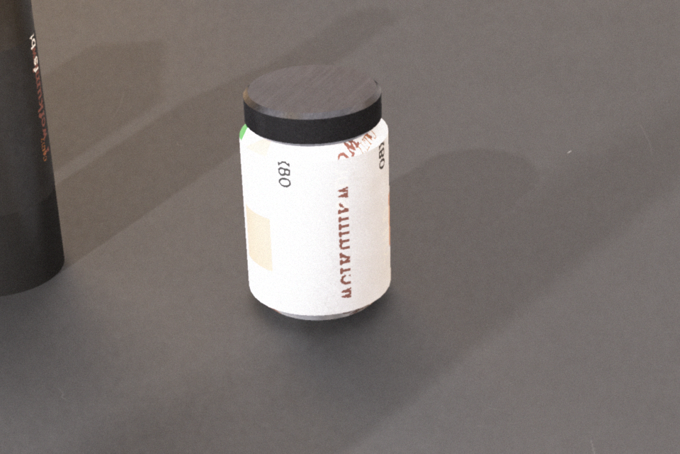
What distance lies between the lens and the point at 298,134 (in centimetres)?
61.0

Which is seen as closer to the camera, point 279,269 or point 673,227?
point 279,269

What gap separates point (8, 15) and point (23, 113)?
0.147 feet

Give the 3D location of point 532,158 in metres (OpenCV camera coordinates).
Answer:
(0.103, -0.037, 0.798)

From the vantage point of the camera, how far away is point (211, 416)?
0.59 metres

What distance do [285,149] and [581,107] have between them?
0.29m

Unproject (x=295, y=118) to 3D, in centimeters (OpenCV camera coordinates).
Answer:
(-1.8, -4.4, 60.7)

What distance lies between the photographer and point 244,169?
63.7 centimetres

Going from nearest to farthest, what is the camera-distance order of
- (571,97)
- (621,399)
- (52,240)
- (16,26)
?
(621,399) < (16,26) < (52,240) < (571,97)

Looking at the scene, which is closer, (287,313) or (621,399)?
(621,399)

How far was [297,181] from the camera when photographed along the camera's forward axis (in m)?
0.62

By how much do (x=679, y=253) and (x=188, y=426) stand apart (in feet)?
0.84

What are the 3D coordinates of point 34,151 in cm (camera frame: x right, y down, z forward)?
(-13.6, -3.4, 66.5)

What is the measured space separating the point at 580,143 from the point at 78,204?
27.1cm

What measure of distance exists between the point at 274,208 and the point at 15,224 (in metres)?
0.12

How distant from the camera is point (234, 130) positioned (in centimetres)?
84.4

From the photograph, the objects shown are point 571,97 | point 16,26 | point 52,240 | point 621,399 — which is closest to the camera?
point 621,399

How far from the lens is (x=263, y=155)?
0.62 meters

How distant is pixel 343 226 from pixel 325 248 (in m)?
0.01

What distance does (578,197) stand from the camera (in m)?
0.75

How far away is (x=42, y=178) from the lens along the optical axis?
2.214ft

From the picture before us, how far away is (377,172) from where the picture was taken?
630 mm
